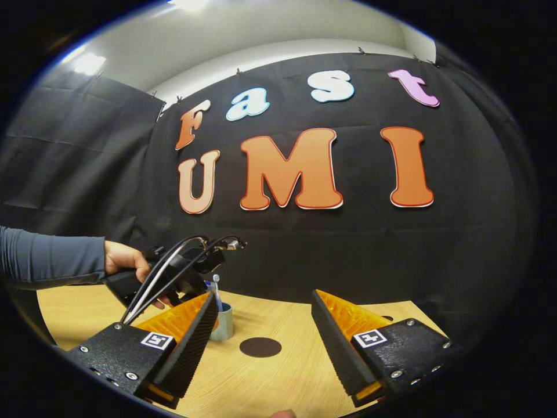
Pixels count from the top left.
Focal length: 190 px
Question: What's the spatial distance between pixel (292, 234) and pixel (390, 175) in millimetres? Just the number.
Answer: 380

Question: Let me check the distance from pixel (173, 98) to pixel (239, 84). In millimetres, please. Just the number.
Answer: 647

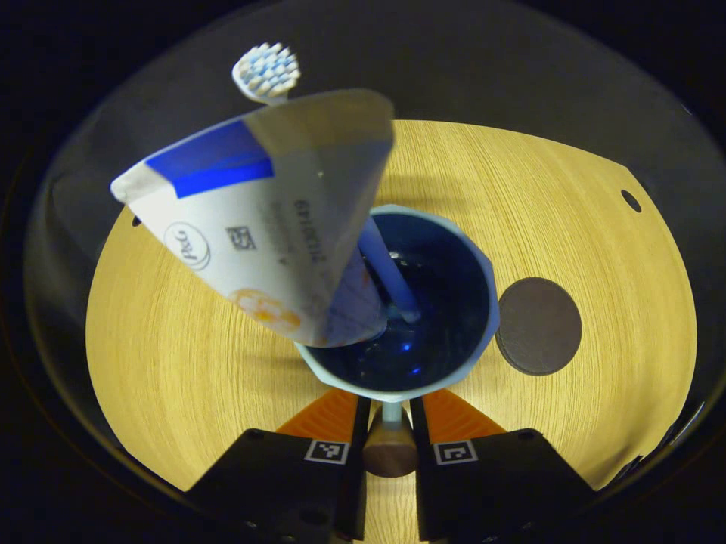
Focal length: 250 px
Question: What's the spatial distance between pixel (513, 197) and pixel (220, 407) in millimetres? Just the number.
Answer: 448

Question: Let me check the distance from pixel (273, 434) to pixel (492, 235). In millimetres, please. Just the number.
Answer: 270

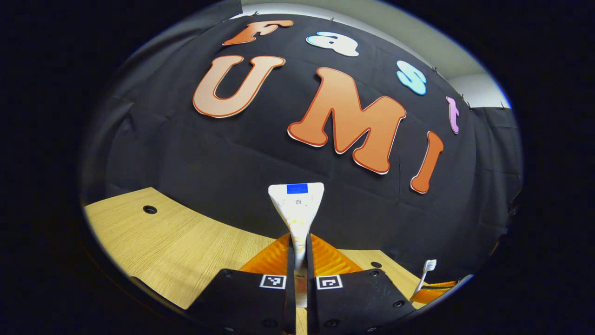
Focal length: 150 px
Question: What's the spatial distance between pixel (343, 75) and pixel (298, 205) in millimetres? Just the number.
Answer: 521

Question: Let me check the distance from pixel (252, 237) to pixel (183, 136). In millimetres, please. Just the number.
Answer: 487

